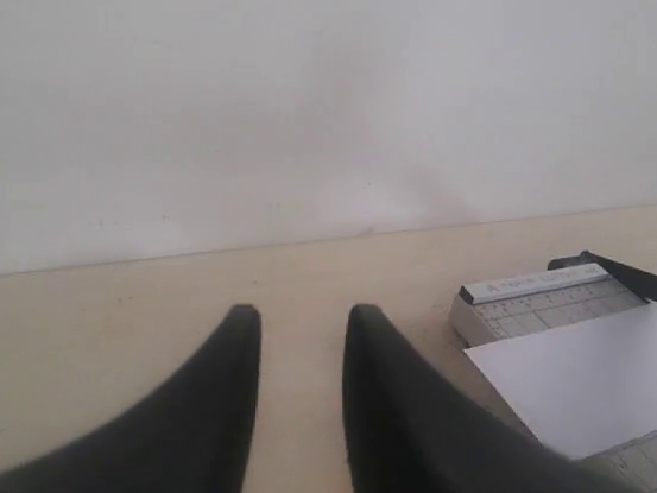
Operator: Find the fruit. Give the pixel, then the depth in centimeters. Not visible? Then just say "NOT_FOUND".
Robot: NOT_FOUND
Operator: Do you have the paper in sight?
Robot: Yes.
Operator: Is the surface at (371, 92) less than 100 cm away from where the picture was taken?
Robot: Yes.
